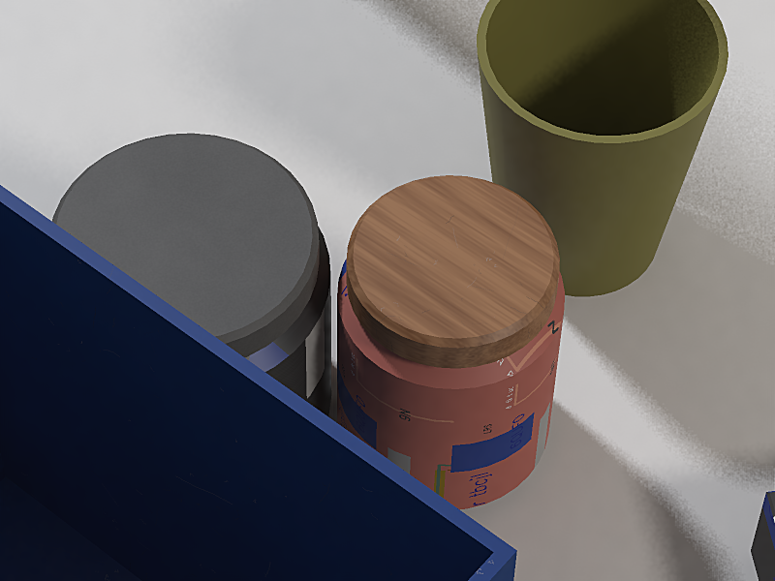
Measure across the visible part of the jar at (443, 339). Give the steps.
True size: about 6.9 cm
Opposite edges: (337, 327), (558, 354)
Size in the image = sqrt((558 - 337)^2 + (354 - 327)^2) = 223 px
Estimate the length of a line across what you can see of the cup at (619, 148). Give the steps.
True size: about 6.8 cm
Opposite edges: (488, 148), (696, 148)
Size in the image = 696 - 488 = 208 px
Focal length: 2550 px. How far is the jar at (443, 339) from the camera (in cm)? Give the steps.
Depth = focal length * true size / size in the image = 2550 * 6.9 / 223 = 78.9 cm
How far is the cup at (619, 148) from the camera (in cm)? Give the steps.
Depth = focal length * true size / size in the image = 2550 * 6.8 / 208 = 83.4 cm
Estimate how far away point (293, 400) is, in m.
0.653
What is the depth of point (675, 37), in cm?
84.6
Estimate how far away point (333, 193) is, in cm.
90.6
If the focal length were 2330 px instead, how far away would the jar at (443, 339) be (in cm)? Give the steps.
Depth = focal length * true size / size in the image = 2330 * 6.9 / 223 = 72.1 cm
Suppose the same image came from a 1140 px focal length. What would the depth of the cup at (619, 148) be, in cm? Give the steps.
Depth = focal length * true size / size in the image = 1140 * 6.8 / 208 = 37.3 cm
